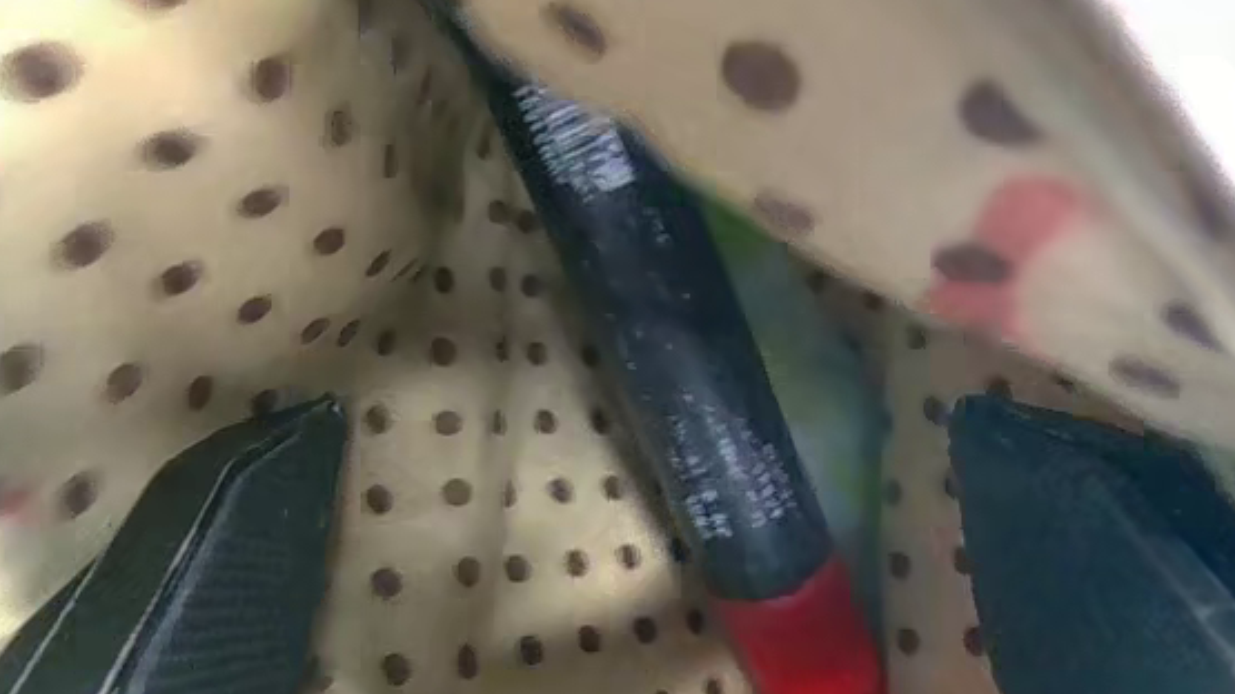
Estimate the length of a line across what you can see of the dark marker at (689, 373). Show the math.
Actual span ≈ 1.9 cm
Endpoints: (621, 404), (754, 344)
Apparent span = √((754 − 621)² + (404 − 344)²) = 146 px
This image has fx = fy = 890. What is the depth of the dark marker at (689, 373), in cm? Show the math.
Depth = focal length × actual span ÷ apparent span = 890 × 1.9 ÷ 146 = 11.6 cm
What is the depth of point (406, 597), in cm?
10.5
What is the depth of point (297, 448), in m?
0.079
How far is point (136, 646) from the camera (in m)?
0.060
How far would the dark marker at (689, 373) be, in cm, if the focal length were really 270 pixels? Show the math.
Depth = focal length × actual span ÷ apparent span = 270 × 1.9 ÷ 146 = 3.5 cm
